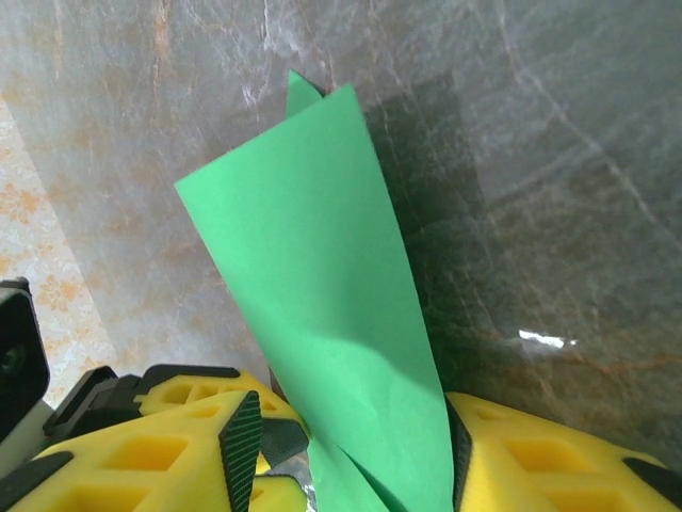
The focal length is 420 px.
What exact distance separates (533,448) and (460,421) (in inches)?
0.49

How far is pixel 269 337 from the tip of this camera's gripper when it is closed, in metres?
0.051

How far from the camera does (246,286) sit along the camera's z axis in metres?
0.128

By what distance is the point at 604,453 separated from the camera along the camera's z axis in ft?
0.209

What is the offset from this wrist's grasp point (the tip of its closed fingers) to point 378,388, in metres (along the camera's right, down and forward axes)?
(0.007, -0.003, 0.004)

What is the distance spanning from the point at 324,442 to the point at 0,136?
660 millimetres

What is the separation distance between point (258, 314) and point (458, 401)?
71 millimetres

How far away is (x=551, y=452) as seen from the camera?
0.228 ft

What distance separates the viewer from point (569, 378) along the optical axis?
0.226 ft

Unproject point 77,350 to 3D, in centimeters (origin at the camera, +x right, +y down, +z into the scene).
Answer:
(-41.5, 15.1, 63.8)

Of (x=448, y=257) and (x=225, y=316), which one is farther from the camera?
(x=225, y=316)

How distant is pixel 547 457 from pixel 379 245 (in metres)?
0.046

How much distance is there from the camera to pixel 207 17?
0.363 feet

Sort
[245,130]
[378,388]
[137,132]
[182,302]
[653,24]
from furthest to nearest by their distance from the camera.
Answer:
1. [182,302]
2. [137,132]
3. [245,130]
4. [378,388]
5. [653,24]

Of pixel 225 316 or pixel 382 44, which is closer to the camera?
pixel 382 44

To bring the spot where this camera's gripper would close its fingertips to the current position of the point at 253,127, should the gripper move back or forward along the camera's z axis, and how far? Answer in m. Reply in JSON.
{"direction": "forward", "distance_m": 0.020}

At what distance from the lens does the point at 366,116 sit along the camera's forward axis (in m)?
0.082

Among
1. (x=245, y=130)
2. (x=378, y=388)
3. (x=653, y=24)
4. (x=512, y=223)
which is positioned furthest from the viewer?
(x=245, y=130)

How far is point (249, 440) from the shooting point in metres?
0.087

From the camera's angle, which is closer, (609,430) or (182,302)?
(609,430)

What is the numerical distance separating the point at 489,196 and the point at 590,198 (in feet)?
0.050

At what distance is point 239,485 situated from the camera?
0.265ft

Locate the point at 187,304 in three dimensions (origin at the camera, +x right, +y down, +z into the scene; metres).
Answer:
(-0.087, 0.029, 0.228)

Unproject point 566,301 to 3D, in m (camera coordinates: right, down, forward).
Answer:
(0.035, 0.008, 0.065)

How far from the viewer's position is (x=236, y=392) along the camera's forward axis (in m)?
0.087

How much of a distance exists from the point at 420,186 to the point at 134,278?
29.4 cm

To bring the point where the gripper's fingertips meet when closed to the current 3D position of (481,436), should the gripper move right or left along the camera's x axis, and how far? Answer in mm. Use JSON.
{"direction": "right", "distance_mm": 22}
